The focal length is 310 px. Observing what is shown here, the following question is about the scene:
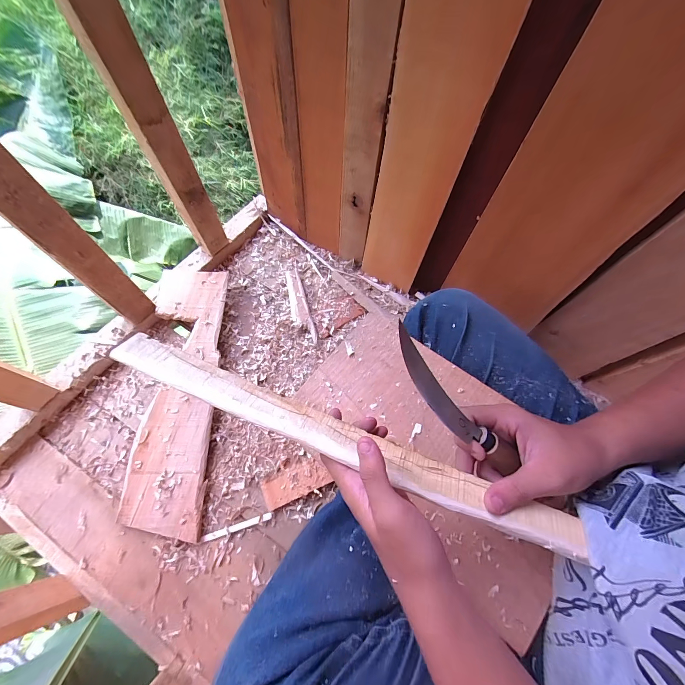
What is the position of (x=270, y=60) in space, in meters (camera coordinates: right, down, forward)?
(-0.099, -0.387, 0.429)

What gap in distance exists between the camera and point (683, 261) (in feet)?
1.190

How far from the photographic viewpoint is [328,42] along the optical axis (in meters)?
0.364

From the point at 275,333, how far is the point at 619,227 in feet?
1.773

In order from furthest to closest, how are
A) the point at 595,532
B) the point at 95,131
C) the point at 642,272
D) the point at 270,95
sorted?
the point at 95,131
the point at 270,95
the point at 642,272
the point at 595,532

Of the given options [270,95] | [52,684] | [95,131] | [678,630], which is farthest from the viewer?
[95,131]

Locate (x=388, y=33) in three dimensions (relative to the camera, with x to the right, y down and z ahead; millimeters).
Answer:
(48, -329, 332)

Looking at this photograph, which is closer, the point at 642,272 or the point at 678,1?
the point at 678,1

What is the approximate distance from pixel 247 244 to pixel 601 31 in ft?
2.059

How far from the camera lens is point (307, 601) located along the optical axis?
28.1 cm

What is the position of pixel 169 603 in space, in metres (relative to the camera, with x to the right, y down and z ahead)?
(-0.246, 0.371, 0.444)

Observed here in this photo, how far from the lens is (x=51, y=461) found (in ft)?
1.670

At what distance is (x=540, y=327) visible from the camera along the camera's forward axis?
0.547m

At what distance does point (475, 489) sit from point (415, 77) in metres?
0.433

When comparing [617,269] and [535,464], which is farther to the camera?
[617,269]

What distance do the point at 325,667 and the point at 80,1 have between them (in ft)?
2.189

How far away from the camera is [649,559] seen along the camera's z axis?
20.3cm

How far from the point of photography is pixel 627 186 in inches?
13.15

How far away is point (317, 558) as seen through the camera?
0.318 metres

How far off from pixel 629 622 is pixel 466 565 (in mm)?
139

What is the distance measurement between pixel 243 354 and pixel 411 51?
50.7 cm

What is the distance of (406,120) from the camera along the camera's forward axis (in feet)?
1.328

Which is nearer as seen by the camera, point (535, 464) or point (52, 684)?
point (535, 464)
